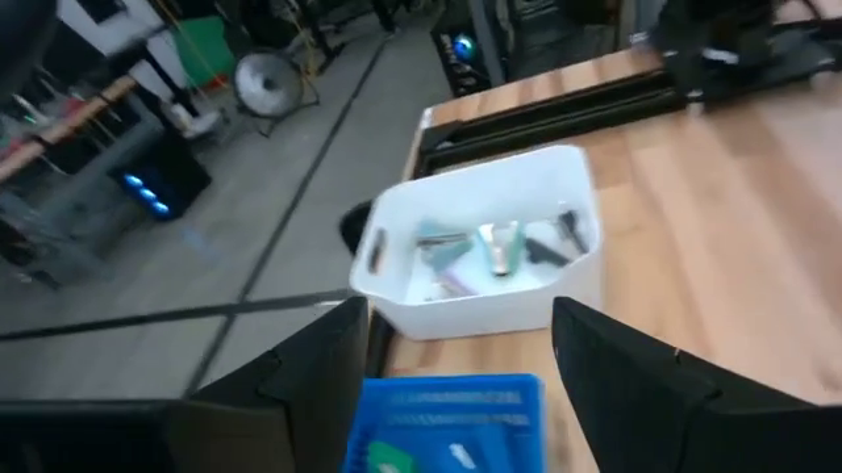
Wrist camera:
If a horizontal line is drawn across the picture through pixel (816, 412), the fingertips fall above it.
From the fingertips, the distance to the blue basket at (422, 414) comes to 22.3 centimetres.
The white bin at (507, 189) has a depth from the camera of 40.3 centimetres.
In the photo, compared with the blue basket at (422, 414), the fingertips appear higher.
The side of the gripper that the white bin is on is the right.
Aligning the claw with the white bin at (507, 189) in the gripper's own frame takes 6.8 centimetres right and 3.7 centimetres down.
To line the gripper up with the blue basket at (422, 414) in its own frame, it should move 1.1 centimetres left and 16.7 centimetres down.
